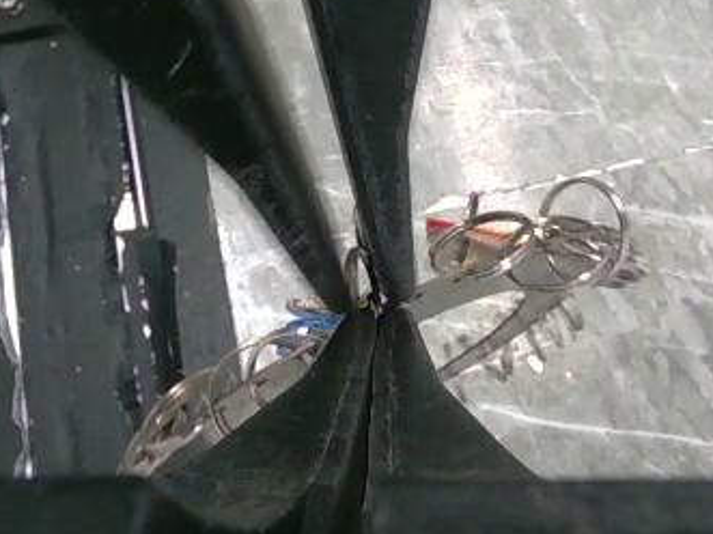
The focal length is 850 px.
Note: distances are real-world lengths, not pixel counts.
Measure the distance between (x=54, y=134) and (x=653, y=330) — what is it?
0.313 meters

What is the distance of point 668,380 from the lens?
38.1 centimetres

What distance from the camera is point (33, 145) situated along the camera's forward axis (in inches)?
17.34

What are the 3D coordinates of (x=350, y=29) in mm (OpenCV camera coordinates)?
(-1, -28, 97)

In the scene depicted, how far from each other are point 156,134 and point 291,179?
1.119ft

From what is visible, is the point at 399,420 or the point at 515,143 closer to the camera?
the point at 399,420

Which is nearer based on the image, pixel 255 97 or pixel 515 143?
pixel 255 97

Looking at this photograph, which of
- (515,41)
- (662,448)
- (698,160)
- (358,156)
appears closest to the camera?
(358,156)

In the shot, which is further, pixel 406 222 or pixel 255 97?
pixel 406 222

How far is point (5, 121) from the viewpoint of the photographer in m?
0.445

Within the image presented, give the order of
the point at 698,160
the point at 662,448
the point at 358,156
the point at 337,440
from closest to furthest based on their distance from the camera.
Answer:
1. the point at 337,440
2. the point at 358,156
3. the point at 662,448
4. the point at 698,160

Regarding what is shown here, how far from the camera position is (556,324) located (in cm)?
39.3

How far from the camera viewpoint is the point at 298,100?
1.435ft

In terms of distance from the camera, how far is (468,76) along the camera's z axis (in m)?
0.432

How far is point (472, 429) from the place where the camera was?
9.2cm

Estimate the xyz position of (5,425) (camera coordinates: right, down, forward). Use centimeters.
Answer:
(-16.0, 7.2, 40.0)

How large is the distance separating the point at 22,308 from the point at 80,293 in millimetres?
28

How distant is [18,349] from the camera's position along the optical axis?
1.344 feet

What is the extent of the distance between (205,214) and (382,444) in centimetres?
35.0

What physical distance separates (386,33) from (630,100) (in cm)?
35.3

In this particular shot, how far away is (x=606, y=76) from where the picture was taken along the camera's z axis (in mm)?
425

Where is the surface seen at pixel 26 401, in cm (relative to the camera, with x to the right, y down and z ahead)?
(-15.1, 6.2, 40.3)

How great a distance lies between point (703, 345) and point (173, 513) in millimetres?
384
